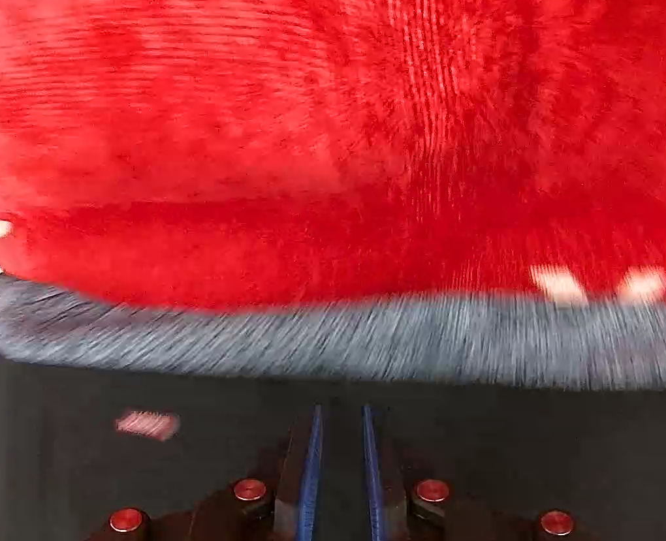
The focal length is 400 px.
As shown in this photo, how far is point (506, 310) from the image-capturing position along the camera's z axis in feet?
0.416

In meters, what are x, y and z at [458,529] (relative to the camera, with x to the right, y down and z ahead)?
(0.023, 0.047, 0.060)

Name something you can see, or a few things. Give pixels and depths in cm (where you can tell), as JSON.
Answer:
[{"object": "lighter grey-blue ribbed band", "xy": [405, 339]}, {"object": "small reddish tag", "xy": [147, 423], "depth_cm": 12.7}, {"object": "red cloth", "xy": [308, 91]}]

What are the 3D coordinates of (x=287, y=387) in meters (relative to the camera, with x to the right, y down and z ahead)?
(-0.015, 0.038, 0.129)

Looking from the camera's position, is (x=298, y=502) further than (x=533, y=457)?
No

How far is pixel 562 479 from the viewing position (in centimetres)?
10.1

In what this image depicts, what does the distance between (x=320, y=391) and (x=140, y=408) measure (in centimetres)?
6.8

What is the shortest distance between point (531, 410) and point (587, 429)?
0.89 inches

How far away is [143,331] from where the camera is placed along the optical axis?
0.461 ft

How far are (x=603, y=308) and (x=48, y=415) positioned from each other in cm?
22.6

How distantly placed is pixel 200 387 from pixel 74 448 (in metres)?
0.066

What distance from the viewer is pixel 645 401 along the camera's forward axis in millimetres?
106

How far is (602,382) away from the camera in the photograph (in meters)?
0.113

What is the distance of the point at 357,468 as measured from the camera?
0.114m

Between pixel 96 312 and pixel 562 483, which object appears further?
pixel 96 312

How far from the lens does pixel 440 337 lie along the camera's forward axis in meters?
0.128

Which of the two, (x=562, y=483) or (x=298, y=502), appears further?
(x=562, y=483)

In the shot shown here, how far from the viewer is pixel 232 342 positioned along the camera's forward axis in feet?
0.444
